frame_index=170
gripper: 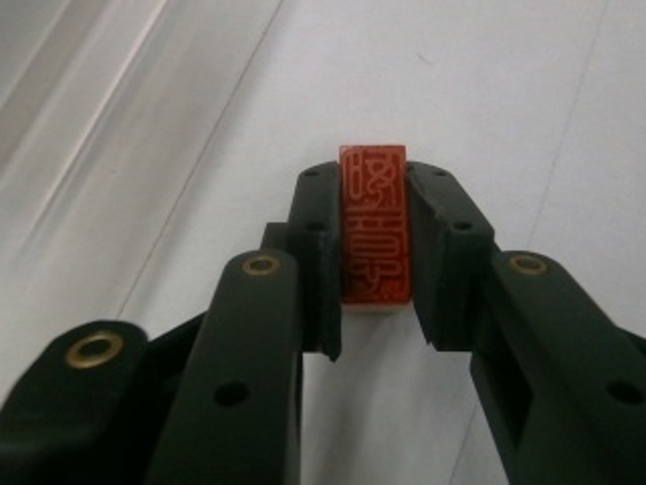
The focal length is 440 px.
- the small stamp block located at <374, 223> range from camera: 0.10 metres
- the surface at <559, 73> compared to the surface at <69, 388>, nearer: the surface at <69, 388>
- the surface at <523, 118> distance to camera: 0.12 metres
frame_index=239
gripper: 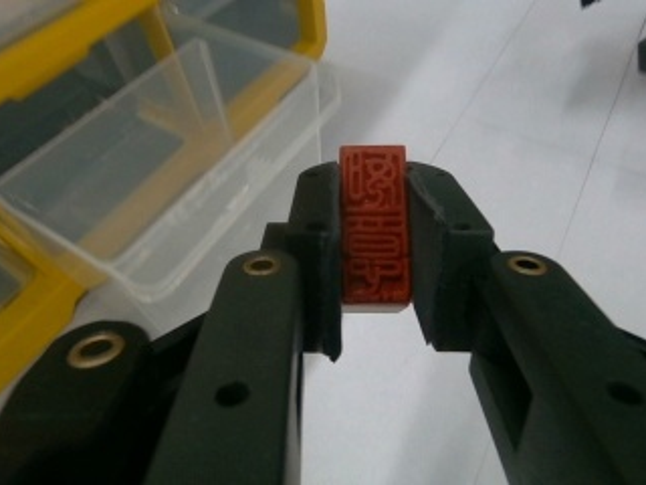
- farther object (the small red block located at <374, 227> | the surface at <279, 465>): the small red block located at <374, 227>
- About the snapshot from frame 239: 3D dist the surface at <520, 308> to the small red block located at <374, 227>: 0.05 metres
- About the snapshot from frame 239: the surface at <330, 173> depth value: 0.11 metres
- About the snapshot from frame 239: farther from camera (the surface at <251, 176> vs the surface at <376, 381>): the surface at <376, 381>
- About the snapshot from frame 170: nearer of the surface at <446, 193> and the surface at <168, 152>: the surface at <446, 193>
